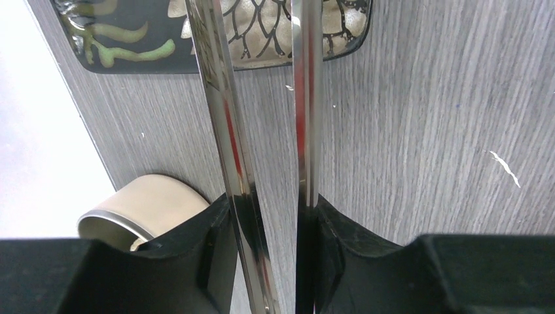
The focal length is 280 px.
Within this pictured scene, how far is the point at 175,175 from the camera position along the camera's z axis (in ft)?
0.83

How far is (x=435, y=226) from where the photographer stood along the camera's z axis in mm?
179

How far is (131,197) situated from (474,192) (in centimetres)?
23.7

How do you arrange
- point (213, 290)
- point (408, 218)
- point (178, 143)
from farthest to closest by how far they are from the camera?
point (178, 143), point (408, 218), point (213, 290)

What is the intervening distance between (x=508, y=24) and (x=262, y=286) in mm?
151

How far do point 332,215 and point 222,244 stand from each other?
0.129 feet

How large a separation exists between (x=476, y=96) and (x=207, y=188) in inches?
7.88

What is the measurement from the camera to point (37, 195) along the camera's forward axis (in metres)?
0.27

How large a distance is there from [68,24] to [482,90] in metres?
0.24

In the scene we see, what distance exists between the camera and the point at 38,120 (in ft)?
0.85

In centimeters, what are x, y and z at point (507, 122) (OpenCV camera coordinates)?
(11.1, -1.8, 13.5)

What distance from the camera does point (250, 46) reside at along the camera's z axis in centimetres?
14.4

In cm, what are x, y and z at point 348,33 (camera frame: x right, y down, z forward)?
(3.0, -5.3, 11.8)

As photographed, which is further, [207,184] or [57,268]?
[207,184]

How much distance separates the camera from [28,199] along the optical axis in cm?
26.0

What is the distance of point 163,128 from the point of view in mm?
230

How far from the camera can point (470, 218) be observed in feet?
0.55

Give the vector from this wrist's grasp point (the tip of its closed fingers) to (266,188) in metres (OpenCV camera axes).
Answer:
(-0.006, 0.005, 0.070)

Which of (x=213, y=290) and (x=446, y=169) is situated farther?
(x=446, y=169)

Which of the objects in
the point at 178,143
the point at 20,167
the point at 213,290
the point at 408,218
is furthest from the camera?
the point at 20,167

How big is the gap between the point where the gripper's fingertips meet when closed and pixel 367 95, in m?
0.07

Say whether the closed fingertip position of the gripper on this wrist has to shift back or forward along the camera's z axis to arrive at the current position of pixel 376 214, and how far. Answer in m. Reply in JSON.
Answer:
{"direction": "forward", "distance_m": 0.043}

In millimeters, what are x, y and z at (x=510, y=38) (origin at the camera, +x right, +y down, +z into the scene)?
(99, -51, 119)

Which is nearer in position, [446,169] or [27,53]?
[446,169]

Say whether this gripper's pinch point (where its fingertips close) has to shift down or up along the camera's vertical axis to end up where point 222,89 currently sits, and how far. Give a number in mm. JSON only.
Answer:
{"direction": "up", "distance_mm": 43}

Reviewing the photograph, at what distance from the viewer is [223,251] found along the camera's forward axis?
94mm

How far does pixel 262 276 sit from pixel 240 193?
38 mm
